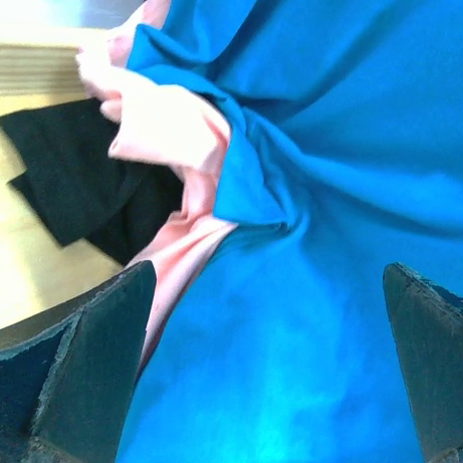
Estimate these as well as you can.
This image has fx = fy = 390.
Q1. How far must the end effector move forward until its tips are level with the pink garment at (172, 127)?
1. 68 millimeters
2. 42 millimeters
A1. 1.

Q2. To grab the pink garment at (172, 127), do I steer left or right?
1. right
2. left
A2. 2.

